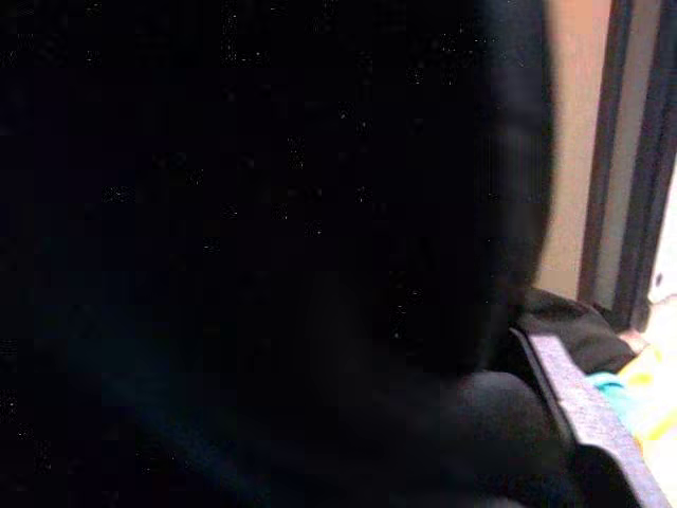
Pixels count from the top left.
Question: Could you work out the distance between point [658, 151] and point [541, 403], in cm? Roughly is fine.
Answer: about 91 centimeters

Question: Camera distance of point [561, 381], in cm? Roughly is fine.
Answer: about 8 centimeters

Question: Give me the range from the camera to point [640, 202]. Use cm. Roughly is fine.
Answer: about 80 centimeters

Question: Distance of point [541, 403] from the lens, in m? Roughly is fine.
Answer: about 0.08 meters

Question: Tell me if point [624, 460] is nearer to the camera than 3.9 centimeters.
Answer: no

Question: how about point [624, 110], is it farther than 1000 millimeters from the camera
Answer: no

